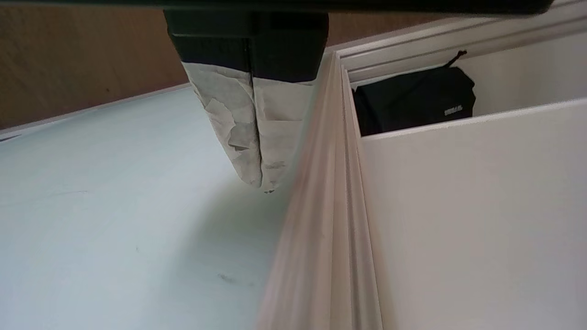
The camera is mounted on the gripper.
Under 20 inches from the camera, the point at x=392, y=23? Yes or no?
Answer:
No
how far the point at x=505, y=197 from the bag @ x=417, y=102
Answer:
15.9 inches
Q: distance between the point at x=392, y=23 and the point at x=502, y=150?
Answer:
22.6 inches
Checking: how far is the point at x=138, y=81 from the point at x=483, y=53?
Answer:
41.7 inches
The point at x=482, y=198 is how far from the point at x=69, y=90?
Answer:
50.6 inches
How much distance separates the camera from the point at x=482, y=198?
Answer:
17.2 inches
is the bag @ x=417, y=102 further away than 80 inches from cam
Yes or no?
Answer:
No
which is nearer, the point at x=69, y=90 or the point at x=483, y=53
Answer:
The point at x=483, y=53
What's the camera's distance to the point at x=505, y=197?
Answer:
17.0 inches
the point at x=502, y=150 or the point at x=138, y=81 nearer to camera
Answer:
The point at x=502, y=150
